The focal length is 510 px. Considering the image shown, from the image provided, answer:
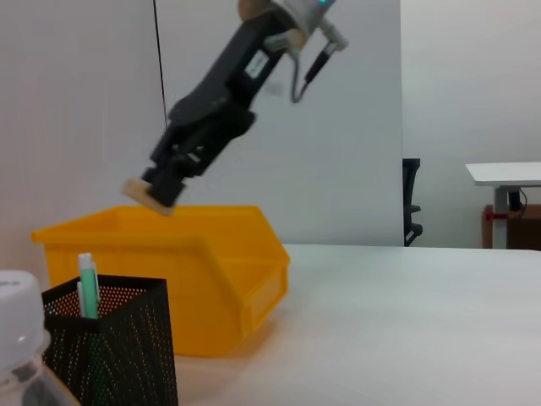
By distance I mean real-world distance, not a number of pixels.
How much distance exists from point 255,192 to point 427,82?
1.657 metres

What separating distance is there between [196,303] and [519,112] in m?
2.209

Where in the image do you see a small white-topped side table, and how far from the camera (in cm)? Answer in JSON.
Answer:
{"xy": [505, 174], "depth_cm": 194.1}

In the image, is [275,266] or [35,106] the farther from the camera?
[35,106]

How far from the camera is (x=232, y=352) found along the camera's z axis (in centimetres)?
49.2

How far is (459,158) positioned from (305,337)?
2.033m

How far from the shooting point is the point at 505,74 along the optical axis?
2248 millimetres

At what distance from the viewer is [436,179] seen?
236.6cm

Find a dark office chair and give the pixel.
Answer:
[407,205]

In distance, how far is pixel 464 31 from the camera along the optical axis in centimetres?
223.4

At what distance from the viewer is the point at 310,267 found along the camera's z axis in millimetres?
740

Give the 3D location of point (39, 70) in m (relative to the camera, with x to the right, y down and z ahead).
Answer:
(-0.271, -0.162, 0.625)

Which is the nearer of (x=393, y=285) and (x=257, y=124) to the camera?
(x=393, y=285)

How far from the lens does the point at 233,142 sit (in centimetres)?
88.9

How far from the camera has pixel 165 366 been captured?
0.358 metres

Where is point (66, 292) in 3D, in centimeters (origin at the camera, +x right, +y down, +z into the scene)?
(-14.1, 6.2, 36.8)

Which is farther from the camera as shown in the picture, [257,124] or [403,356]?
[257,124]

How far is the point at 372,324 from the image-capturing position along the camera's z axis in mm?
537

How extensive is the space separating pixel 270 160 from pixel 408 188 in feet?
3.490
